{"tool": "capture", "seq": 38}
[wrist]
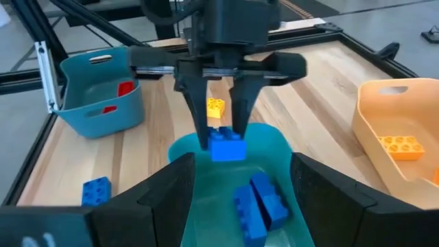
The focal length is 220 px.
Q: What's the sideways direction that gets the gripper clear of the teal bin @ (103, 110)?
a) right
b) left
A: a)
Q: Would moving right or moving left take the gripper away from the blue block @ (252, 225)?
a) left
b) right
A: a)
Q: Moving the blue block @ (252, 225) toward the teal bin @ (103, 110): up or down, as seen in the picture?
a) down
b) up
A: b)
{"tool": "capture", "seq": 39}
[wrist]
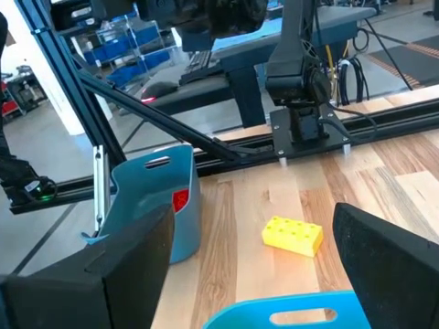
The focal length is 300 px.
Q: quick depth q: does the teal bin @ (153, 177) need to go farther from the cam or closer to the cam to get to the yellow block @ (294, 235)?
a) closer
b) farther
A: a)
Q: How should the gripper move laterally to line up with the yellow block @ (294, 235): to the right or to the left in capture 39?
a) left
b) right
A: b)
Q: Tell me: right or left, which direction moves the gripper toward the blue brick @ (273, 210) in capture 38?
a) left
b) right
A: b)
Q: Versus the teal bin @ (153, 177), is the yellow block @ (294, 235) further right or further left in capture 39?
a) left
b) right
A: b)
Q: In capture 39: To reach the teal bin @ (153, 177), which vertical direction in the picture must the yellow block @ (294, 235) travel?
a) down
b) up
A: b)
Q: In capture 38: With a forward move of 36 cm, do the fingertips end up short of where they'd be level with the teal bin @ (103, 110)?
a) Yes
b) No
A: b)
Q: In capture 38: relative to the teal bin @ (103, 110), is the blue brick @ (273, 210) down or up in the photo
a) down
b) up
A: a)
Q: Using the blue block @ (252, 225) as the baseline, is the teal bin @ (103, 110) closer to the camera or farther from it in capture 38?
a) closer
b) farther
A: b)
